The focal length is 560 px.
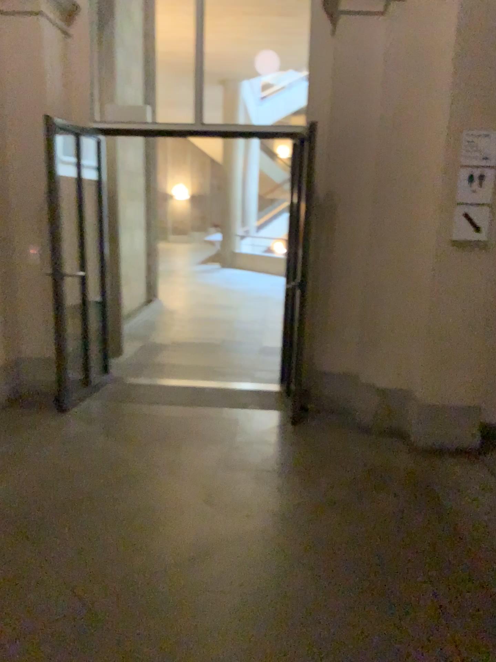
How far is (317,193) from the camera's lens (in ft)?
13.4

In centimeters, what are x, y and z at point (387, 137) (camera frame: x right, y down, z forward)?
(93, -128, 372)

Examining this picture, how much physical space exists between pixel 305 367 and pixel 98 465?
1806 millimetres

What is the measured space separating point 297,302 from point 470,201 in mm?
1420

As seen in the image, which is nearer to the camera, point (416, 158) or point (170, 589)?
point (170, 589)

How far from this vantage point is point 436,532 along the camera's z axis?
2.73 m

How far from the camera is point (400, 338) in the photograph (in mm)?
3865

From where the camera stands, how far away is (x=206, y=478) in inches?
126

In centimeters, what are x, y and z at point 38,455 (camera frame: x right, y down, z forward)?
(-131, 78, 345)

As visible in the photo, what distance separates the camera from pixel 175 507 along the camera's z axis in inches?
114

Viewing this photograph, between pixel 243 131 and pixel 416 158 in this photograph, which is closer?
pixel 416 158

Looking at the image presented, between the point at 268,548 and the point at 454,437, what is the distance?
1676 millimetres

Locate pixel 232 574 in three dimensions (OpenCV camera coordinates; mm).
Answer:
(-71, 1046, 2377)

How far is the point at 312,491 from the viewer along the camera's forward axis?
3.10 meters

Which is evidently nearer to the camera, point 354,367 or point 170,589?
point 170,589

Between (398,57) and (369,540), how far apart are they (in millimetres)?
2949

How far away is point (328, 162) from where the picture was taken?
4.00 m

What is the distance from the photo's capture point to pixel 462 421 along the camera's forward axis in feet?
11.8

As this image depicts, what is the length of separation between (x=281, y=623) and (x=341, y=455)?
1.57 meters

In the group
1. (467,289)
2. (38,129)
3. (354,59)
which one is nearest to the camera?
(467,289)

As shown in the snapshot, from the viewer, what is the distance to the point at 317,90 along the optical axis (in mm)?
3961

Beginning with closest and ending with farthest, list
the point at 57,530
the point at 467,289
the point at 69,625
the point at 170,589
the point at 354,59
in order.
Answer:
the point at 69,625, the point at 170,589, the point at 57,530, the point at 467,289, the point at 354,59

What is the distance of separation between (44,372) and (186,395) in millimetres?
1125
